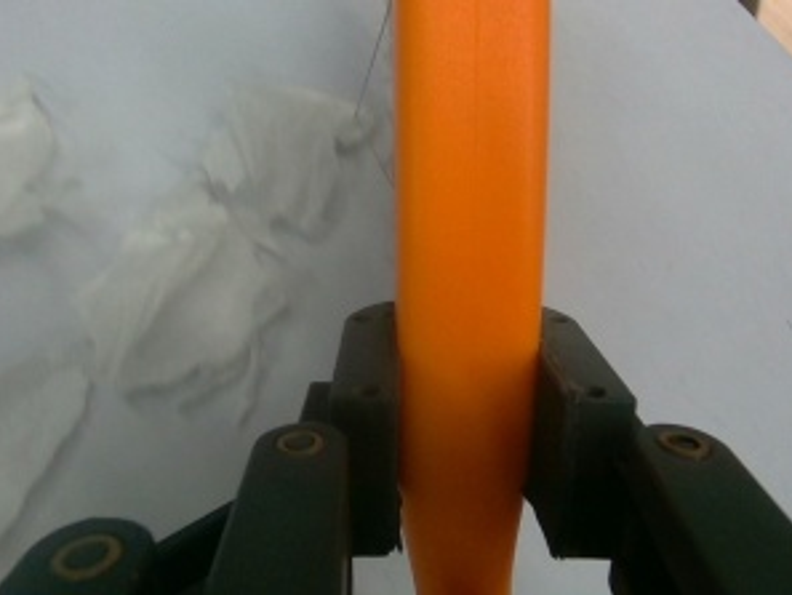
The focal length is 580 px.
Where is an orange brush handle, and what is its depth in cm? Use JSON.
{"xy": [473, 46], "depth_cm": 7.8}
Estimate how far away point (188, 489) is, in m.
0.15
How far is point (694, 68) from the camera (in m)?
0.18
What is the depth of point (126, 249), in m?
0.15
